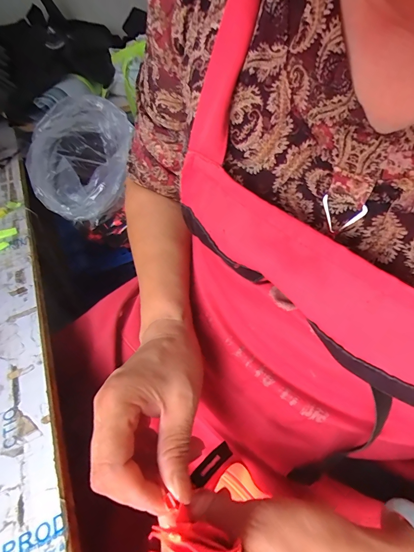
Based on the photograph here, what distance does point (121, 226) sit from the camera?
0.733 meters

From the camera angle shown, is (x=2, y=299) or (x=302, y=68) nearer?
(x=302, y=68)

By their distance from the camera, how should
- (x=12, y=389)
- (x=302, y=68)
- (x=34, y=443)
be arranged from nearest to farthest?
1. (x=302, y=68)
2. (x=34, y=443)
3. (x=12, y=389)

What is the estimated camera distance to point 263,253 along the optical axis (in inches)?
7.10

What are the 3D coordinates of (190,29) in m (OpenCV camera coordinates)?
(-0.011, -0.159, 0.203)

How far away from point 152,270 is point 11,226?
0.433 meters

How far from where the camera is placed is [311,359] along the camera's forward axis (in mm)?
234

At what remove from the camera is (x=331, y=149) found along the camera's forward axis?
173 millimetres

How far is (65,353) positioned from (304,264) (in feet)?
1.262

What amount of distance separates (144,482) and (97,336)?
283 mm

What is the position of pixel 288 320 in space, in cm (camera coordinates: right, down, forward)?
(6.0, 3.3, 23.3)

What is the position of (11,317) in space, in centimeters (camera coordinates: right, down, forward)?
(-26.5, 5.6, 42.6)

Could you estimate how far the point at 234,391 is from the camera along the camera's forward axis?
0.862ft

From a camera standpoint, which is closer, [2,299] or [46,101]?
[2,299]

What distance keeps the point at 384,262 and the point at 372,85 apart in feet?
0.307

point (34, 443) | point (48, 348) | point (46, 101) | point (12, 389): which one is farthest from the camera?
point (46, 101)

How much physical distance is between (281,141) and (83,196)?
1.855 ft

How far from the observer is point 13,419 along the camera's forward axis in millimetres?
328

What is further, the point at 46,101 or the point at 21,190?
the point at 46,101

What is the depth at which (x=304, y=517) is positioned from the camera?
18.1 centimetres

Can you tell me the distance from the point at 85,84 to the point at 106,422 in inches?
52.42

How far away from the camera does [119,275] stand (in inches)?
32.80

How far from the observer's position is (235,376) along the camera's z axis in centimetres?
26.1
